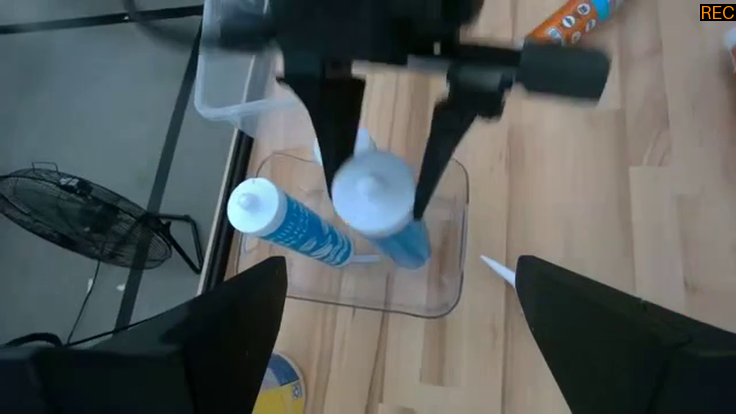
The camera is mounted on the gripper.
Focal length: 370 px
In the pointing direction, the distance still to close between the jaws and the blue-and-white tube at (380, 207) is 9.5 centimeters.
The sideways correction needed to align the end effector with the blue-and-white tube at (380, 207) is 0.6 centimeters left.
